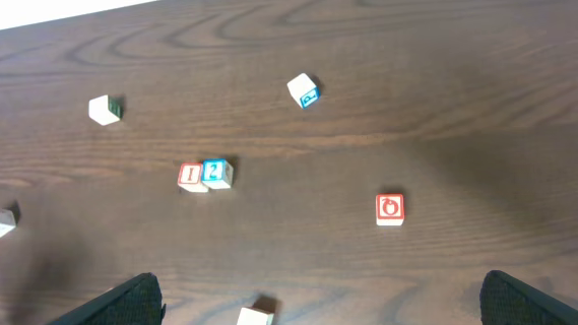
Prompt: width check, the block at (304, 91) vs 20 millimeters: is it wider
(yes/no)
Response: Yes.

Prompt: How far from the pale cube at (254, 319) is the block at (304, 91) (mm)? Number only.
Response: 292

